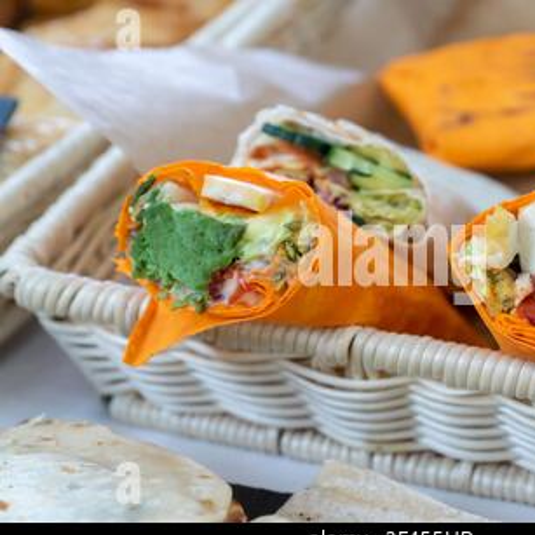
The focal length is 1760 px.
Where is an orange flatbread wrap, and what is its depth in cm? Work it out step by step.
Pixel: (297, 295)
Edges: (119, 257), (478, 333)
Span in the image = √((478 - 119)² + (333 - 257)²) = 367 px
Physical span ≈ 11.2 cm
Depth = focal length · physical span / span in the image = 1760 · 11.2 / 367 = 53.7 cm
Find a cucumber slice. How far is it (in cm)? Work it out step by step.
Pixel: (297, 138)
Edges: (262, 126), (330, 148)
Span in the image = √((330 - 262)² + (148 - 126)²) = 71 px
Physical span ≈ 2.4 cm
Depth = focal length · physical span / span in the image = 1760 · 2.4 / 71 = 59.5 cm
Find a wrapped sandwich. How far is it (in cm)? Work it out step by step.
Pixel: (264, 260)
Edges: (117, 232), (476, 333)
Span in the image = √((476 - 117)² + (333 - 232)²) = 373 px
Physical span ≈ 11.2 cm
Depth = focal length · physical span / span in the image = 1760 · 11.2 / 373 = 52.8 cm
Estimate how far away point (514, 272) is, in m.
0.512
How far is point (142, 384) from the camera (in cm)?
58.6
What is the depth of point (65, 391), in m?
0.624
